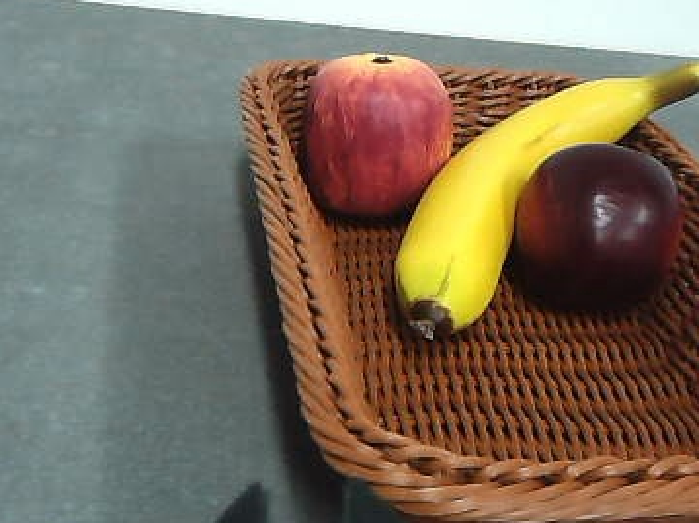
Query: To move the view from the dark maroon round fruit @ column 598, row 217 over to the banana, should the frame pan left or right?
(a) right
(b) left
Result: b
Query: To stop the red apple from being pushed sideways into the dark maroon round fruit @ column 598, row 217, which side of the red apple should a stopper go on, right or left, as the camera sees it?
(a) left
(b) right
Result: b
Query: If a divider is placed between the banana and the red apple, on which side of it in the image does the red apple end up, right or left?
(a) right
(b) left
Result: b
